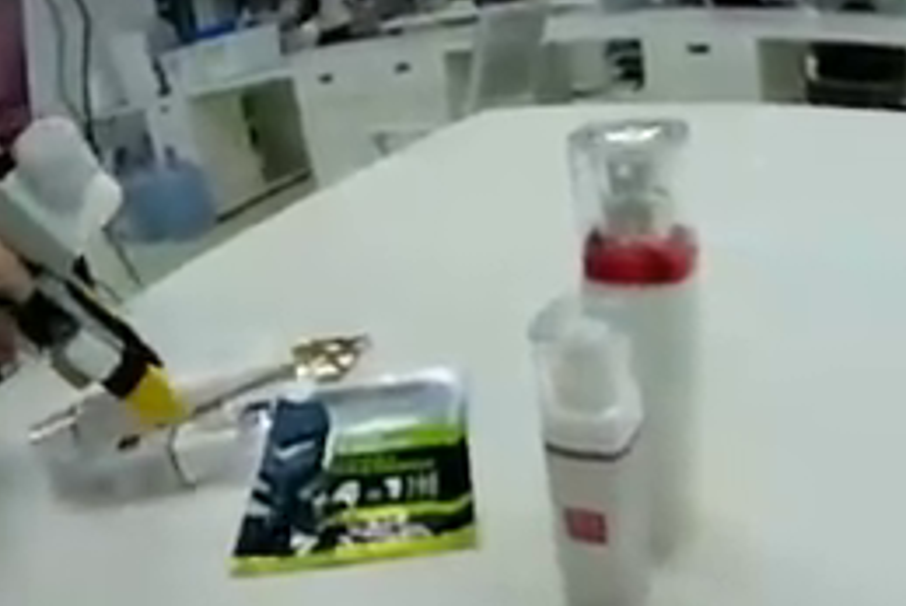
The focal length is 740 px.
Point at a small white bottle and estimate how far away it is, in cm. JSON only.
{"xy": [589, 394], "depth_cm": 21.5}
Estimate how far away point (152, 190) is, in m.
3.424
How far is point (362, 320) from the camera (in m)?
0.532
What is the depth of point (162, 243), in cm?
354.1
